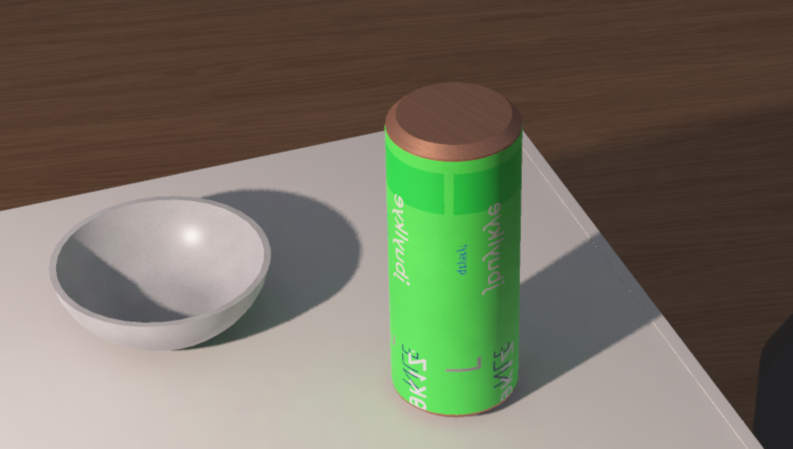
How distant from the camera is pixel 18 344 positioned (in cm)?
92.7

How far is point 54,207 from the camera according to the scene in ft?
3.321

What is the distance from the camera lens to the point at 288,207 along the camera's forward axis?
100.9cm

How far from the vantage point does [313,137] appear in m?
1.654

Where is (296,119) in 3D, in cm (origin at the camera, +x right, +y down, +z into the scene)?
(-7.8, -8.2, 167.6)

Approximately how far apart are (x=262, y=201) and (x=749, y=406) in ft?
1.604

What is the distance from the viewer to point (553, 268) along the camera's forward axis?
0.965 metres

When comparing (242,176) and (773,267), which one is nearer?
(242,176)

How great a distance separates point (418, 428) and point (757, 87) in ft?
2.924

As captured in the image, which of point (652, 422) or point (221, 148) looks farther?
point (221, 148)

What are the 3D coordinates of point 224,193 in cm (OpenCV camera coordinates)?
(-8.2, -1.5, 101.9)

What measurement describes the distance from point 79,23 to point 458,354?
39.96 inches

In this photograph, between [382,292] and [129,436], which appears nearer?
[129,436]

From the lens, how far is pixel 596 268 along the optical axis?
964 mm

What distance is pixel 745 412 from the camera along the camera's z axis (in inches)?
54.28

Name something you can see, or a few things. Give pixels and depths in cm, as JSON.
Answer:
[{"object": "can", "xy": [454, 247], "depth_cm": 82.7}]

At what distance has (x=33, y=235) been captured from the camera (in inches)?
39.13

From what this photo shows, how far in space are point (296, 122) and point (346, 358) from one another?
772 millimetres
